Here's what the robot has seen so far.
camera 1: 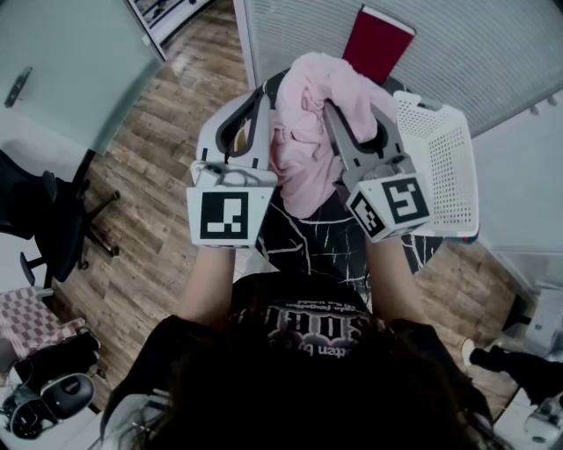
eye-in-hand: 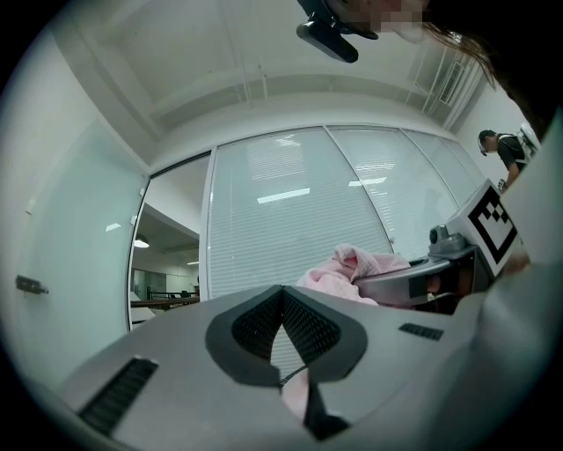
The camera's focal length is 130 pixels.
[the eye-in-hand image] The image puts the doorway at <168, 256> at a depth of 242.2 cm.
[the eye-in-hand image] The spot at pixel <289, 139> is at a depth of 109.7 cm.
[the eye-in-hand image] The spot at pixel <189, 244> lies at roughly 258.7 cm from the camera.
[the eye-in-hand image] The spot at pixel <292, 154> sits 100.8 cm from the camera.
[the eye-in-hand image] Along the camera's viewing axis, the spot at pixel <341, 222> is 75.0 cm out.
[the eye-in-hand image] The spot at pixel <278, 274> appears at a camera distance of 68.3 cm.
